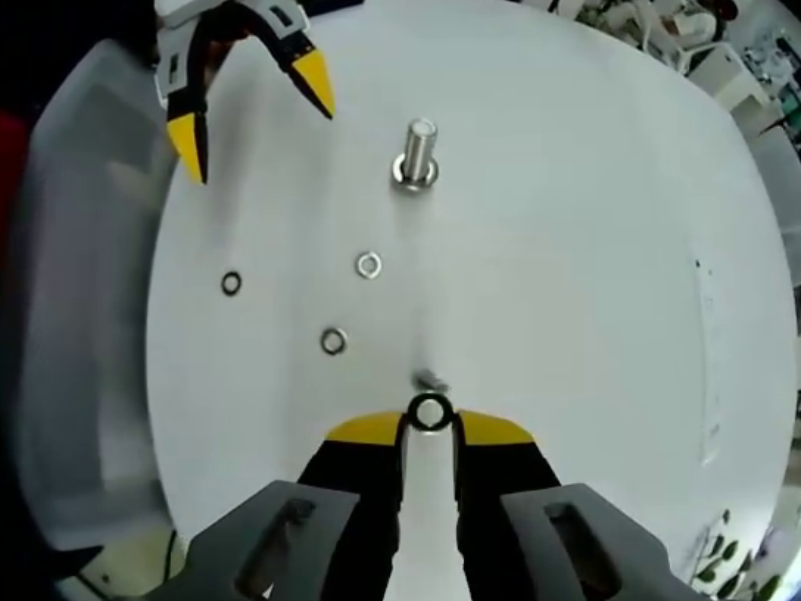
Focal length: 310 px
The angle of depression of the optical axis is 80°.
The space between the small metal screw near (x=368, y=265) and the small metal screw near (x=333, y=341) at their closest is 4.2cm.
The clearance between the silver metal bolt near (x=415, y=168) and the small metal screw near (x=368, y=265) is 5.2cm.
